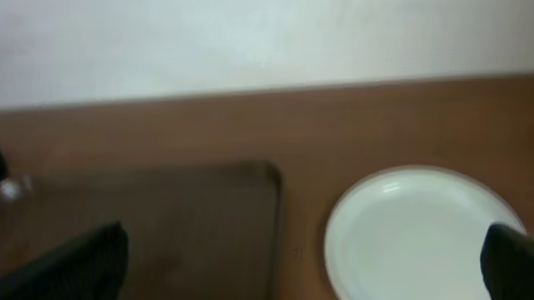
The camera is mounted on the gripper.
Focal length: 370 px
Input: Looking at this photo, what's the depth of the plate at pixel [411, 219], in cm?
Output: Maybe 39.9 cm.
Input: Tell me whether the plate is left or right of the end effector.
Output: Hmm, right.
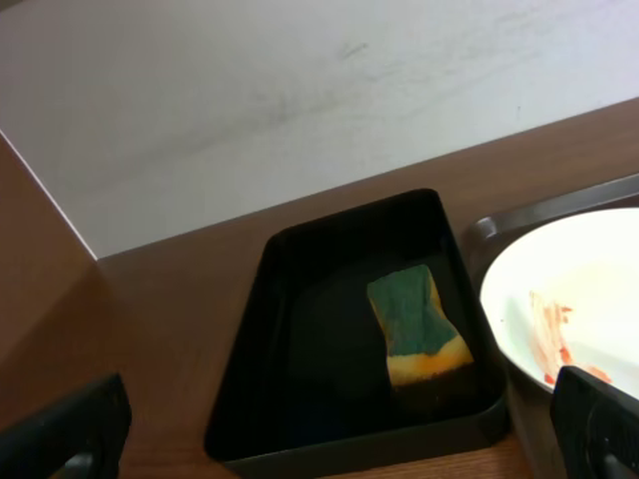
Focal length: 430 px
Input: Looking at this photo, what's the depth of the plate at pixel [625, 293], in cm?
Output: Maybe 30.1 cm.
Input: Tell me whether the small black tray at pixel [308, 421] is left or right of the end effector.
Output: Hmm, left.
